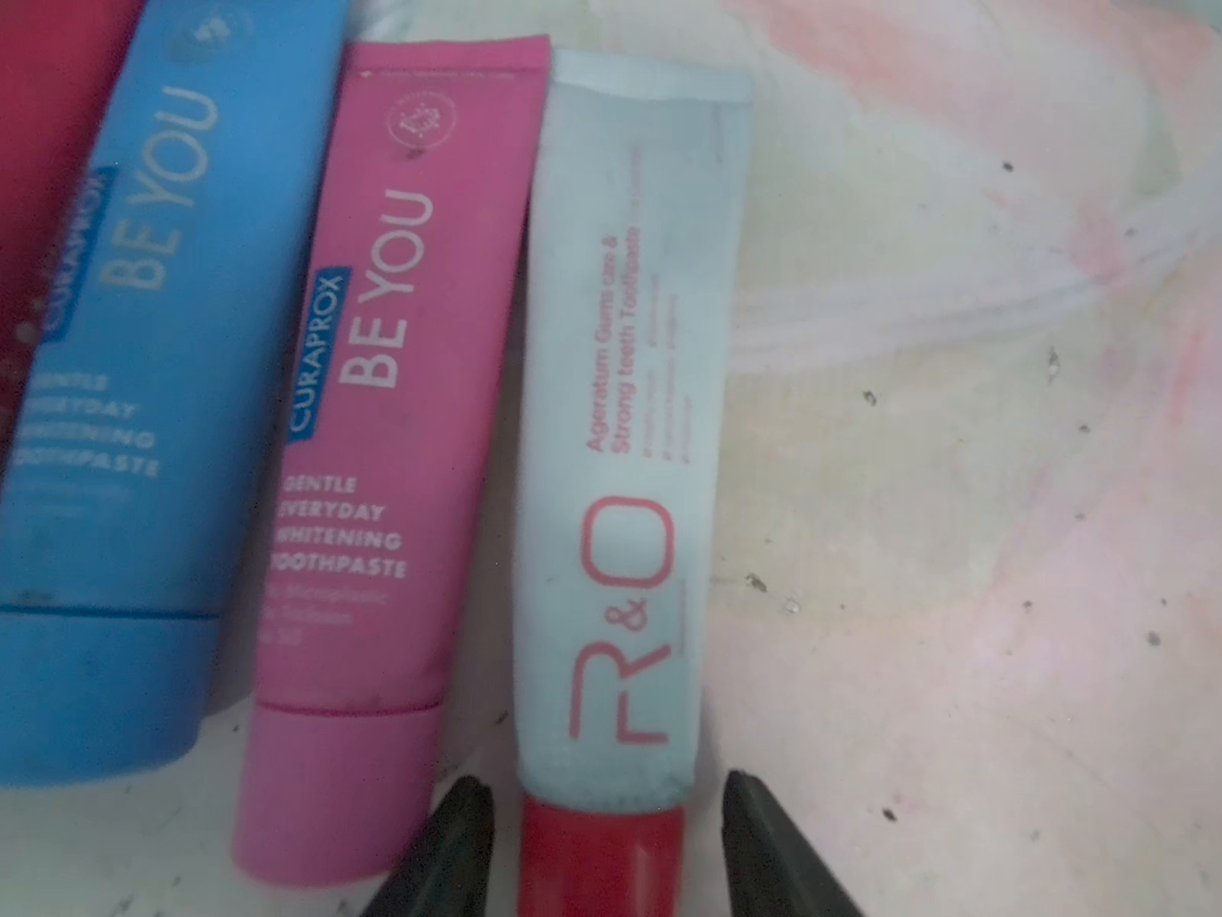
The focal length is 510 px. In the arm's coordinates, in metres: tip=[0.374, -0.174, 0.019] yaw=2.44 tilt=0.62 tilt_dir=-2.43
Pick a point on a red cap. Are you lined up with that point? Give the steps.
Red cap: at (600, 864)
Spot straight below the gripper: (608, 779)
Offset right in the picture: about -0.003 m
Offset up in the picture: about -0.005 m
Picture right, in the arm's axes = (cos(yaw), sin(yaw)) = (cos(2.44), sin(2.44)) = (-0.764, 0.645)
Picture up, in the arm's axes = (-sin(yaw), cos(yaw)) = (-0.645, -0.764)
Move = offset right * picture right + offset up * picture up = -0.003 * (-0.764, 0.645) + (-0.005) * (-0.645, -0.764) = (0.006, 0.002) m
Goal = tip + move = (0.374, -0.174) + (0.006, 0.002) = (0.380, -0.172) m
Distance to move = sqrt(0.006^2 + 0.002^2) = 0.006 m
Lined up (within 0.02 m)? 0.006 < 0.02, so yes
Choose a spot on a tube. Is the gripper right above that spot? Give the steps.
Tube: at (147, 418)
Spot straight below the gripper: (608, 779)
Offset right in the picture: about -0.077 m
Offset up in the picture: about 0.060 m
Picture right, in the arm's axes = (cos(yaw), sin(yaw)) = (cos(2.44), sin(2.44)) = (-0.764, 0.645)
Picture up, in the arm's axes = (-sin(yaw), cos(yaw)) = (-0.645, -0.764)
Move = offset right * picture right + offset up * picture up = -0.077 * (-0.764, 0.645) + 0.060 * (-0.645, -0.764) = (0.020, -0.096) m
Goal = tip + move = (0.374, -0.174) + (0.020, -0.096) = (0.394, -0.270) m
Distance to move = sqrt(0.020^2 + (-0.096)^2) = 0.098 m
Lined up (within 0.02 m)? 0.098 >= 0.02, so no
